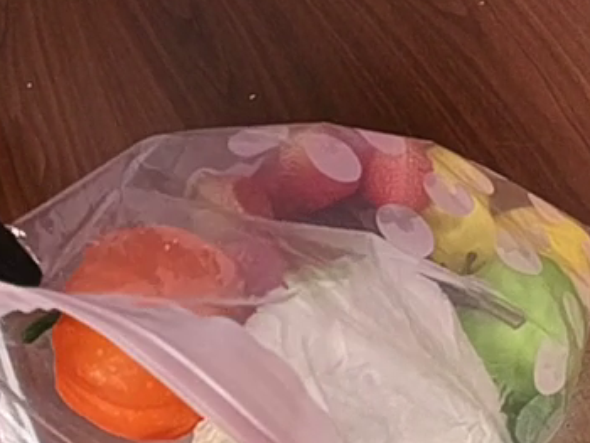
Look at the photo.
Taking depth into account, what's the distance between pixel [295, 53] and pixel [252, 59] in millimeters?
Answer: 37mm.
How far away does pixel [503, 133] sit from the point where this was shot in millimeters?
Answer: 386mm.
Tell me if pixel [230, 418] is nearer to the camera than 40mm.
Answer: Nope.
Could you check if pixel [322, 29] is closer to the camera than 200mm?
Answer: Nope.
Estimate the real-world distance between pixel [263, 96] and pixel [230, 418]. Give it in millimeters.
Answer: 375mm.
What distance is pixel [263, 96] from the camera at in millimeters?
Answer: 443mm.
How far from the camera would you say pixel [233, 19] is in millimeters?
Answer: 475mm.
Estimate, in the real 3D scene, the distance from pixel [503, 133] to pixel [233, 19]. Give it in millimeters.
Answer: 249mm.
